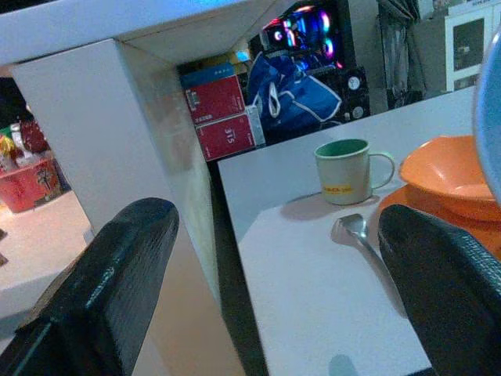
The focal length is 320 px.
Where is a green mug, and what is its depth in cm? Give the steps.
Pixel: (344, 170)
Opposite edges: (351, 138), (362, 200)
Apparent size = sqrt((362 - 351)^2 + (200 - 138)^2) = 63 px
Real size ≈ 9.8 cm
Depth = focal length * real size / apparent size = 320 * 9.8 / 63 = 49.8 cm
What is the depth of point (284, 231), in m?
0.47
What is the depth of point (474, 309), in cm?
6.1
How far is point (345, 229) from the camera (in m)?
0.43
